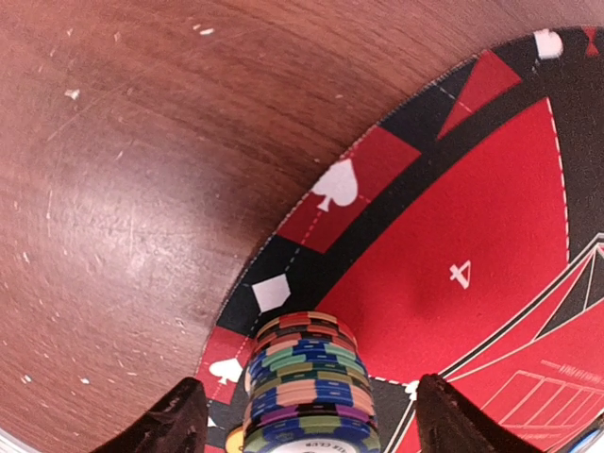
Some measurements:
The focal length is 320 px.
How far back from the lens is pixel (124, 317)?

107 mm

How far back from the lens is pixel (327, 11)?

77 mm

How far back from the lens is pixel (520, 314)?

119 mm

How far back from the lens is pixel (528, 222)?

103 mm

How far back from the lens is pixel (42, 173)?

85 mm

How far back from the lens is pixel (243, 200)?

95 mm

